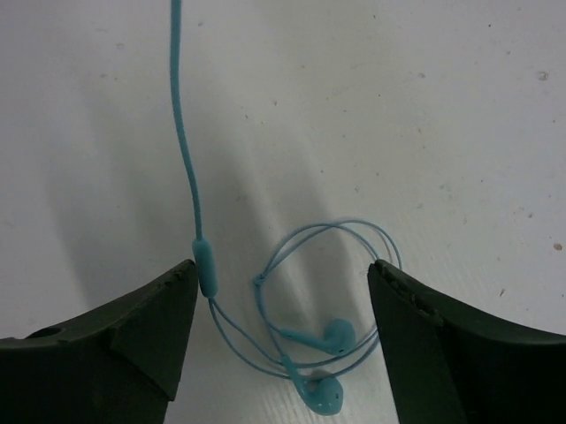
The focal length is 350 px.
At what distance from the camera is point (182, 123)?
18.0 centimetres

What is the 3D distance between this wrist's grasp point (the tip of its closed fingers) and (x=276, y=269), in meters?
0.027

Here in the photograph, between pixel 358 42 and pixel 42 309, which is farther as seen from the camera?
pixel 358 42

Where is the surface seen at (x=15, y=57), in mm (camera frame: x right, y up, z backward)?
(-134, 81, -173)

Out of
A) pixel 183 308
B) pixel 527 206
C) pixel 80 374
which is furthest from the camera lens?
pixel 527 206

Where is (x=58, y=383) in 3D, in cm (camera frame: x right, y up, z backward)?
(-3.8, -2.8, -5.8)

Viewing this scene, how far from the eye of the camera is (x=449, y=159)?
198 mm

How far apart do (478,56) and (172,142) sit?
0.191 meters

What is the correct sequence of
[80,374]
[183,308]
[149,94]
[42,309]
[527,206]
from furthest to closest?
1. [527,206]
2. [149,94]
3. [42,309]
4. [183,308]
5. [80,374]

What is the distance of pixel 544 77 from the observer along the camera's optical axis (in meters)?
0.215

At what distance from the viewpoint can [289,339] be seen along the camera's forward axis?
17.1 centimetres

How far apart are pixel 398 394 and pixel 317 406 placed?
69 millimetres

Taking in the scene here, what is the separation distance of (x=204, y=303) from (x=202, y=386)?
38 mm

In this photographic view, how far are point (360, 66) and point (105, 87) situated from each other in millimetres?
139

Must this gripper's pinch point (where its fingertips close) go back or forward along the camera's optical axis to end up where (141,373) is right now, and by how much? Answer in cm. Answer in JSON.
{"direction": "back", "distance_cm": 5.9}

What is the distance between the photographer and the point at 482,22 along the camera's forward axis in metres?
0.215

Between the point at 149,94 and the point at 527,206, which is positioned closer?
the point at 149,94

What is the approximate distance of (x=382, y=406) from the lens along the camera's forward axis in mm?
173

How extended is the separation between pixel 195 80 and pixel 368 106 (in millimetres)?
96

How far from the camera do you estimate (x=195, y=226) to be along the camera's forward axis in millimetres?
173

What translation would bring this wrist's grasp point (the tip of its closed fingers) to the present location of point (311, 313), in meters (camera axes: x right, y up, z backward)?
(0.017, -0.025, -0.026)

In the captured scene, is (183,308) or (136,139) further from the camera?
(136,139)

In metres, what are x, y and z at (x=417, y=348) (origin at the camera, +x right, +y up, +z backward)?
(0.038, -0.036, -0.095)

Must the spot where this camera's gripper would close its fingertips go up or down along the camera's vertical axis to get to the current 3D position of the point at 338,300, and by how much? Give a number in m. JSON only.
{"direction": "down", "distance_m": 0.019}

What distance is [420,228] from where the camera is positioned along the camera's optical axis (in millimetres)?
189

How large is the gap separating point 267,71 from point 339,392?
6.78 inches

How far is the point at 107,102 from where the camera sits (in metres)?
0.176
